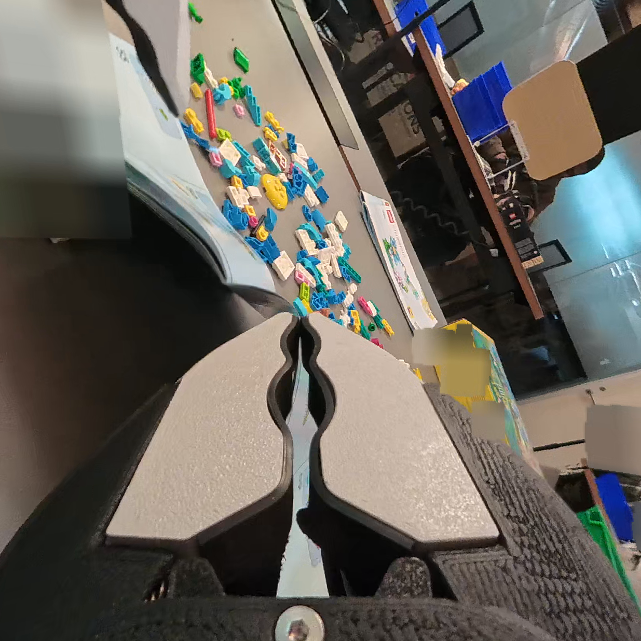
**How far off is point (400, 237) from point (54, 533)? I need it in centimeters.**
64.6 centimetres.

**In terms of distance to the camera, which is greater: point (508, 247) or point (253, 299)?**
Point (508, 247).

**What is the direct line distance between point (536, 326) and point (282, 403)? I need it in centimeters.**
424.6 centimetres.

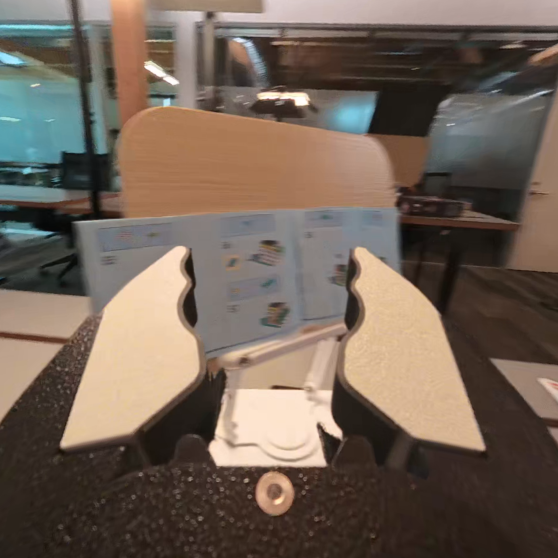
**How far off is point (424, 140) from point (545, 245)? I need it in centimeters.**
331.5 centimetres.

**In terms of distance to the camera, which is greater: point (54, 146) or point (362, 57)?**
Point (54, 146).

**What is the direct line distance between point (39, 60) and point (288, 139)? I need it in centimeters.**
533.9 centimetres.

